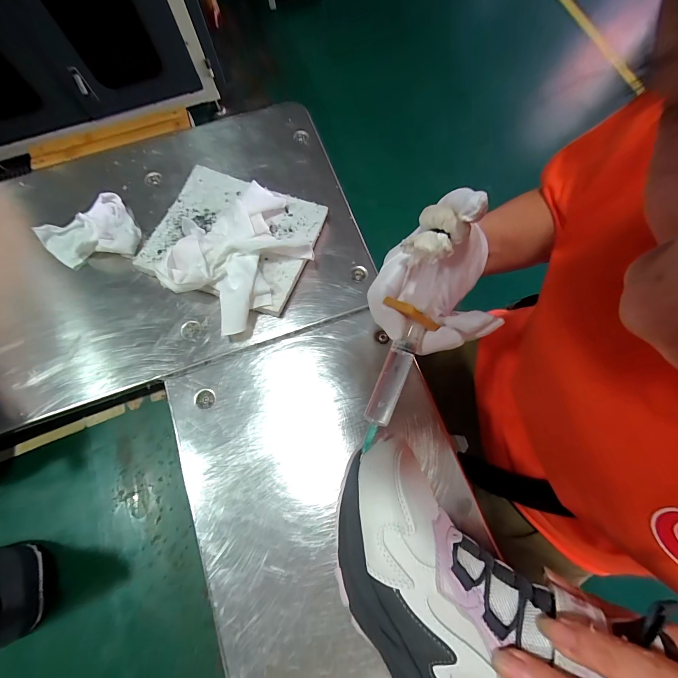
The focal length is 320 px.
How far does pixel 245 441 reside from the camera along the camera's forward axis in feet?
0.972

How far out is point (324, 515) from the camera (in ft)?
0.914

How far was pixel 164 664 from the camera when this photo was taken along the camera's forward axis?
281mm

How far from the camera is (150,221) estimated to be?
0.364 meters

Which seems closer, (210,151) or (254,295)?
(254,295)

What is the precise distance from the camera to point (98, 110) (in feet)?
3.974

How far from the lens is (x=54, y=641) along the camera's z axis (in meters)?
0.287

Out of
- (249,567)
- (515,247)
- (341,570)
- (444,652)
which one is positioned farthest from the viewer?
(515,247)

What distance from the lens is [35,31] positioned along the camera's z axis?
98.2 cm

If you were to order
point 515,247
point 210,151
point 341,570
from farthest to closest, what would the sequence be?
point 210,151, point 515,247, point 341,570

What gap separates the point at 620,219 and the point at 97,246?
1.486 ft

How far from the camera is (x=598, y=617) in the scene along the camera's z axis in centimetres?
16.6

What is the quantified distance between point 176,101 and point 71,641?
1653mm

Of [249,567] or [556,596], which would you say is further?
[249,567]

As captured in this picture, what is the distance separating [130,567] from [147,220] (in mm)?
354

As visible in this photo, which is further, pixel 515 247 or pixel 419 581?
pixel 515 247

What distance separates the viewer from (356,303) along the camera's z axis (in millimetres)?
334

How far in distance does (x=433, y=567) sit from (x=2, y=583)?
35.0cm

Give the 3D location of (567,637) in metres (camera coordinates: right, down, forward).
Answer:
(0.109, 0.142, 0.154)

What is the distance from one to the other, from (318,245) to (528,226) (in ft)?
0.699

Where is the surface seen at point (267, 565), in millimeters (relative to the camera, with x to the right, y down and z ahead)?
(-60, 189, 270)

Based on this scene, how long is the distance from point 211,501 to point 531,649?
0.241 meters

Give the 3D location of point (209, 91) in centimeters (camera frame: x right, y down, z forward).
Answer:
(-52.4, -100.3, 131.1)
